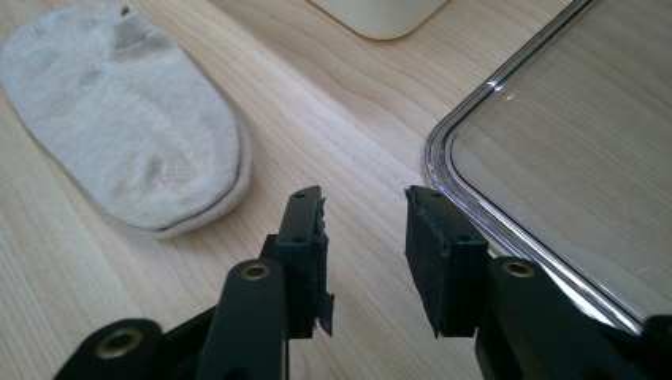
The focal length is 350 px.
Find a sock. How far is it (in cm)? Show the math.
Position in the image: (119, 106)
Opposite edges: (68, 171), (189, 59)
Span in pixels = √((189 − 68)² + (171 − 59)²) = 165 px
Real span ≈ 8.7 cm
Distance from the camera = focal length × real span / span in pixels = 350 × 8.7 / 165 = 18.5 cm
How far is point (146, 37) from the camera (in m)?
0.206
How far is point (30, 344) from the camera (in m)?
0.144
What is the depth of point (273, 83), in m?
0.194
